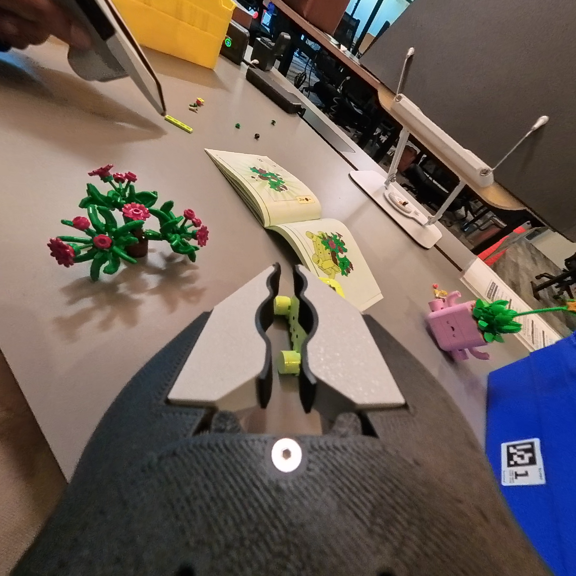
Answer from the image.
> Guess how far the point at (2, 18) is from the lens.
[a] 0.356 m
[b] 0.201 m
[b] 0.201 m
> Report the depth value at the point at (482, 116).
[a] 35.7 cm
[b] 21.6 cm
[a] 35.7 cm
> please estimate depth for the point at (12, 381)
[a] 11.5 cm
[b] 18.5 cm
[a] 11.5 cm
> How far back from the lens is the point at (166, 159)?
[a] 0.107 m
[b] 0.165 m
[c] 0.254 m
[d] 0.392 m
[c] 0.254 m
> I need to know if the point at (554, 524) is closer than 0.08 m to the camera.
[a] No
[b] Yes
[a] No
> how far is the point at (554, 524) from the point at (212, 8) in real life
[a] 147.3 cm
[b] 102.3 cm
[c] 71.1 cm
[c] 71.1 cm
